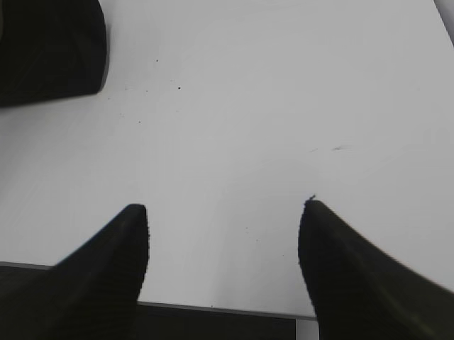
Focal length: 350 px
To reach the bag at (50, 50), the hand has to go left.
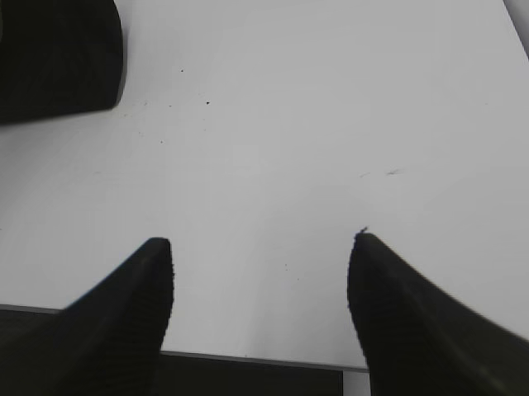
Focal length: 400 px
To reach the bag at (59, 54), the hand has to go left.
